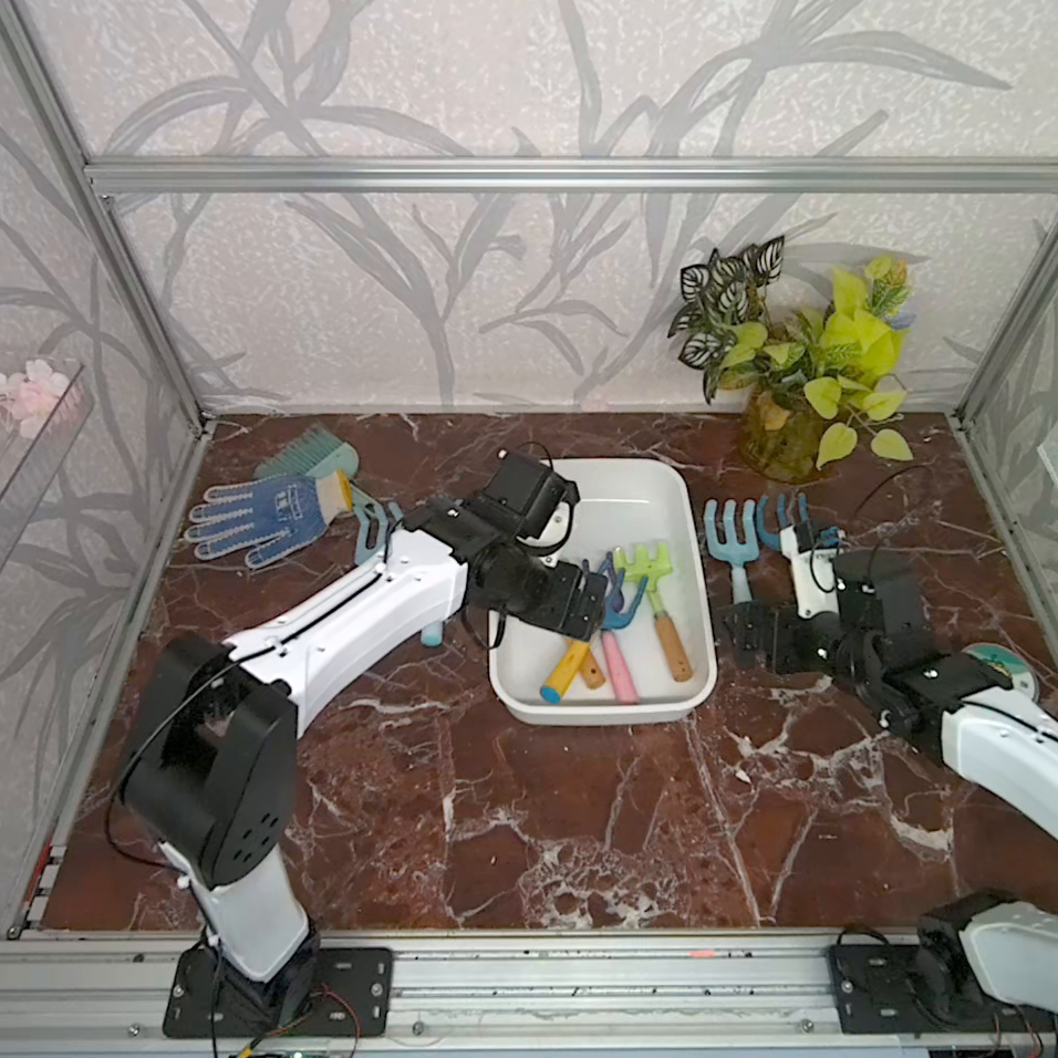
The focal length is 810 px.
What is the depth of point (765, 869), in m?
0.823
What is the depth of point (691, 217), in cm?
103.3
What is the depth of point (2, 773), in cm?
85.3
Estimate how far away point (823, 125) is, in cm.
94.6
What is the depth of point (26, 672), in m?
0.892
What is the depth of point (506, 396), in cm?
125.1
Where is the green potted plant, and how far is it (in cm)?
(807, 386), 94.1 cm
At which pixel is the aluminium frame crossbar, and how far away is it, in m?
(104, 177), 0.952 m
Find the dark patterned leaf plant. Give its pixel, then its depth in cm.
(721, 293), 105.5 cm
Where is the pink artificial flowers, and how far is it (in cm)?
(26, 400), 77.9 cm
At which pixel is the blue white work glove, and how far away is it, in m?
(257, 520), 1.099 m
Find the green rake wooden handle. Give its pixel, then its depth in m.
(657, 563), 1.047 m
